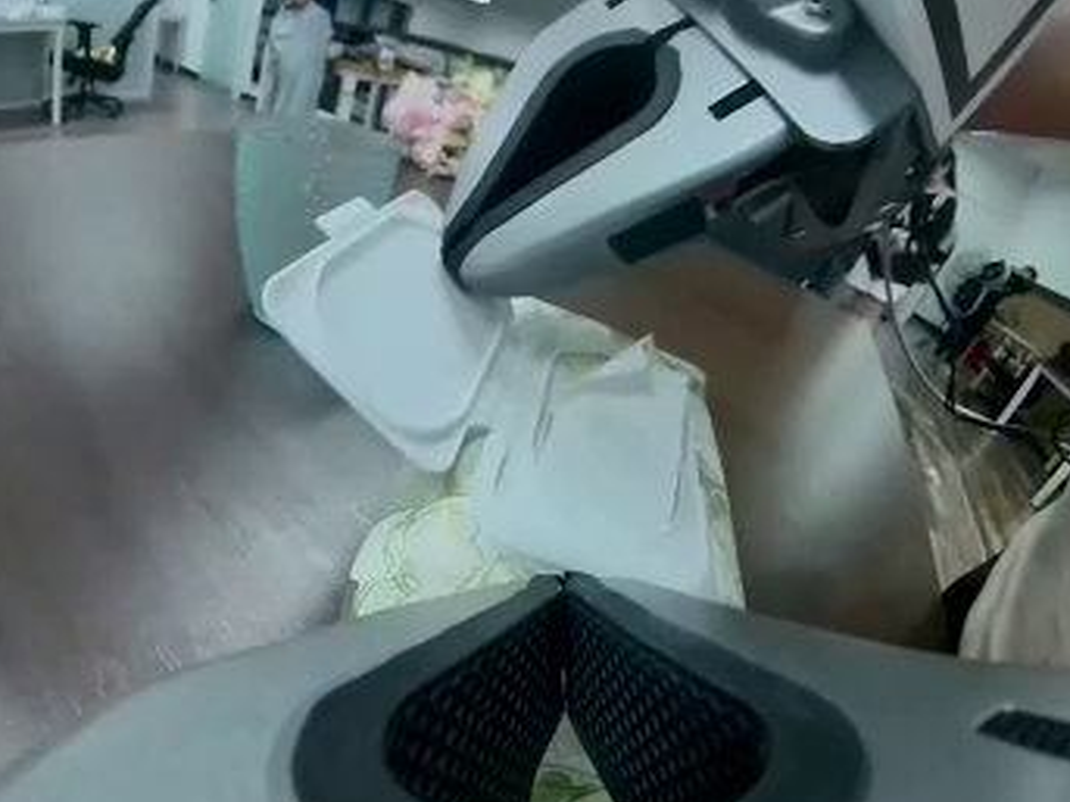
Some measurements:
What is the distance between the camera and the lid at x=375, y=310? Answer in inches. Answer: 4.7in
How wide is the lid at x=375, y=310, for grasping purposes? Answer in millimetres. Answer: 58mm
